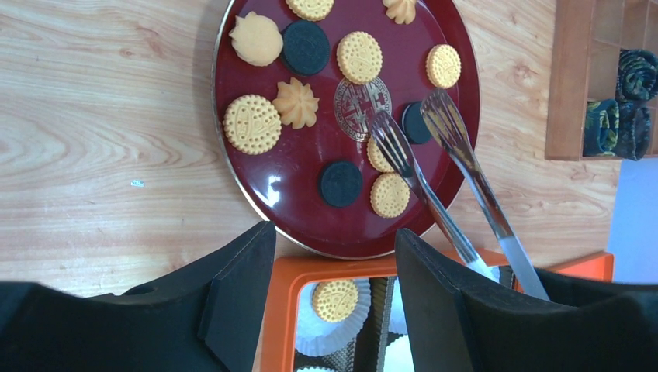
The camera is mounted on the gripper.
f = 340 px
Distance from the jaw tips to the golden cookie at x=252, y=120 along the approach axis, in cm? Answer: Around 14 cm forward.
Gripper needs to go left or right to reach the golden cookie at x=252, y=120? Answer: Left, as far as I can tell.
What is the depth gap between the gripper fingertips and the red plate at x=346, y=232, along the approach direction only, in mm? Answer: Around 106 mm to go.
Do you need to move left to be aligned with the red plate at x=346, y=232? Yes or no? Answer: no
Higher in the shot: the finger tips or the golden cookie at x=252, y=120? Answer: The golden cookie at x=252, y=120 is higher in the shot.
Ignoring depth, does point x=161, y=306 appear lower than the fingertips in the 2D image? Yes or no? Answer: Yes.
